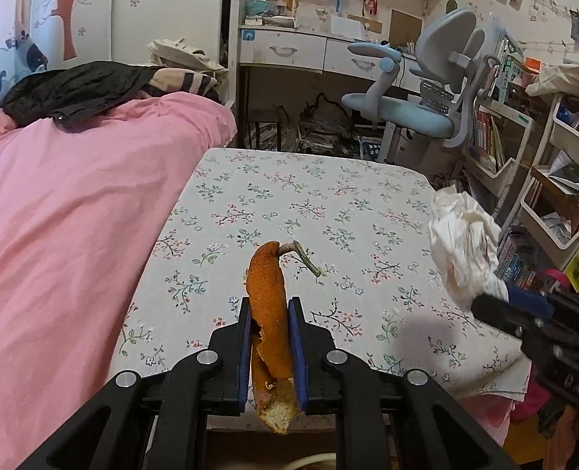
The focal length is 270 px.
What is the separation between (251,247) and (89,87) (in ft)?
2.580

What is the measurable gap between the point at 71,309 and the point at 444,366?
1.194ft

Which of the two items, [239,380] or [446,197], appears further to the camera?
[446,197]

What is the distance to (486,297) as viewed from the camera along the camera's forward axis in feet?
0.416

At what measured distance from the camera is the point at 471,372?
210 millimetres

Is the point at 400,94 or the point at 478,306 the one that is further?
the point at 400,94

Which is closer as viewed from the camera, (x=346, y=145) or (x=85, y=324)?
(x=85, y=324)

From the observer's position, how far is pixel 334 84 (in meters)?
1.603

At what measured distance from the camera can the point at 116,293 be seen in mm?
218

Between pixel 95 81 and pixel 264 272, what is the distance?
934mm

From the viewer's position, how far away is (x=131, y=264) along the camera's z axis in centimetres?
25.6

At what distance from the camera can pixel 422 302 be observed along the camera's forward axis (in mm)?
283

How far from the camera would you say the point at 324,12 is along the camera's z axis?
129.3 cm

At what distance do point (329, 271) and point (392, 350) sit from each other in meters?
0.120

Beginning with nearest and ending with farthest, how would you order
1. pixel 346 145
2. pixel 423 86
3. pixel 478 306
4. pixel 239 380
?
1. pixel 239 380
2. pixel 478 306
3. pixel 423 86
4. pixel 346 145

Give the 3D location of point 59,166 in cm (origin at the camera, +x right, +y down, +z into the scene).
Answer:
(-37.1, -11.6, 30.3)

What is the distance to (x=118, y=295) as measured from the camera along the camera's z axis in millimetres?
218

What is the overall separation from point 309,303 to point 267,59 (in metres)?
1.235

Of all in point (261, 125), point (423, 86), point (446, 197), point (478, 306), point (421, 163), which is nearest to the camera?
point (478, 306)

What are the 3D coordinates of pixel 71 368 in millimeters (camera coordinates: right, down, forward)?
(-175, 110, 141)

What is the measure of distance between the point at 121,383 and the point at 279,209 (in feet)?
1.157

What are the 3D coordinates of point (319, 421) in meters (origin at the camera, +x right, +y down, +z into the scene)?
(0.031, 0.170, 0.200)

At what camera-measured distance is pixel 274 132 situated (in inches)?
59.83
